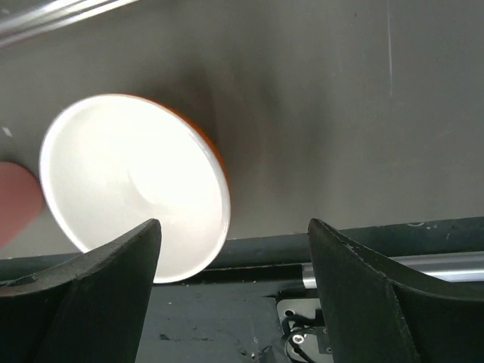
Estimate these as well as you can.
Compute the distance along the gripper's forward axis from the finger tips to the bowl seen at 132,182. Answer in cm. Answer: 5.4 cm
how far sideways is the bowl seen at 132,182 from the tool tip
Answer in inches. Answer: 2.9 in left
